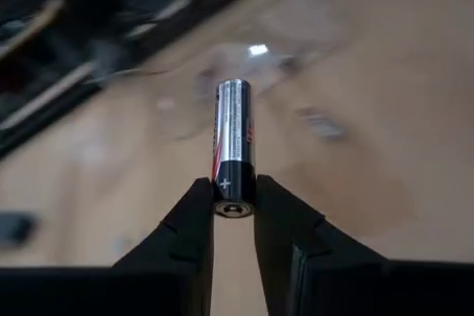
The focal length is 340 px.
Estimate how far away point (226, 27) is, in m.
0.496
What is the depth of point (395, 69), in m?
0.274
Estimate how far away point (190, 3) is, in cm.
53.9
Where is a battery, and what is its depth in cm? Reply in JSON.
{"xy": [233, 172], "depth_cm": 10.1}
